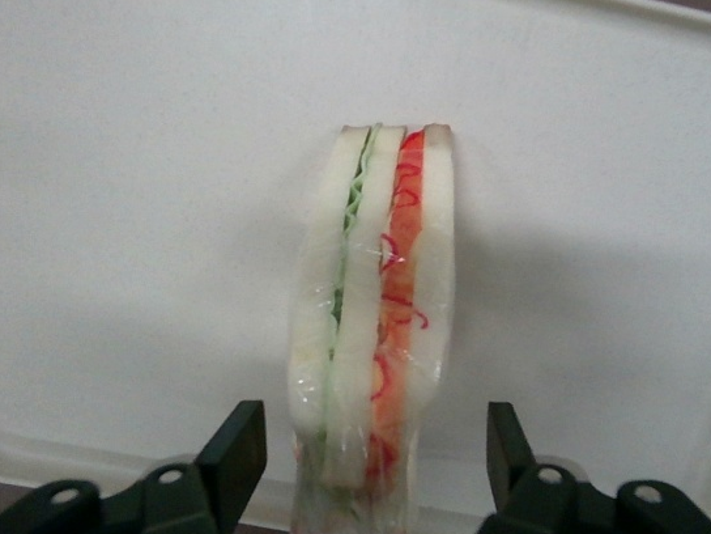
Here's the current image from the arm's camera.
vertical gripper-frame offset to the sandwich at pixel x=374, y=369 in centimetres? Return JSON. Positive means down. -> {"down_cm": -2.6}
